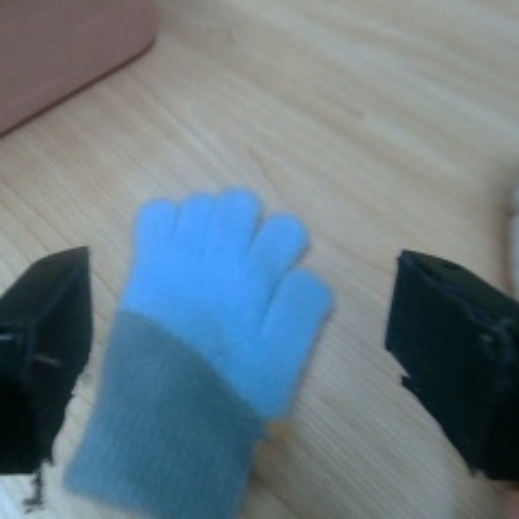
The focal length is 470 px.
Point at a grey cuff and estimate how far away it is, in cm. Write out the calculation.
Location: (171, 416)
Endpoints: (99, 401), (251, 451)
Size in the image = √((251 - 99)² + (451 - 401)²) = 160 px
Actual size ≈ 5.5 cm
Depth = focal length × actual size / size in the image = 470 × 5.5 / 160 = 16.2 cm
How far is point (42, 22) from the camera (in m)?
0.216
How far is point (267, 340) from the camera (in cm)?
17.4
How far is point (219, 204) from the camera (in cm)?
20.9
